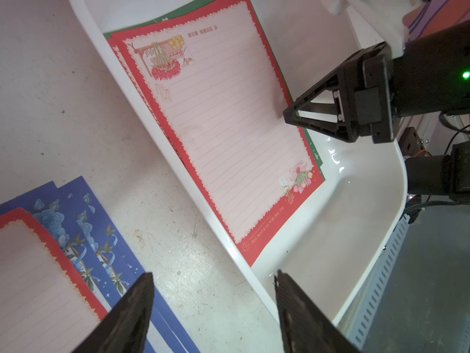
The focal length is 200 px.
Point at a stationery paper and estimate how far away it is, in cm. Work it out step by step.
Location: (199, 63)
Edges: (176, 18), (295, 210)
Size in pixels = sqrt((295 - 176)**2 + (210 - 18)**2) = 226 px
Physical size ~ 25.2 cm
Depth = focal length * physical size / size in pixels = 200 * 25.2 / 226 = 22.3 cm
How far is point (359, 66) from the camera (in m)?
0.169
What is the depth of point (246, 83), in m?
0.237
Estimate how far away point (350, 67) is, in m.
0.173
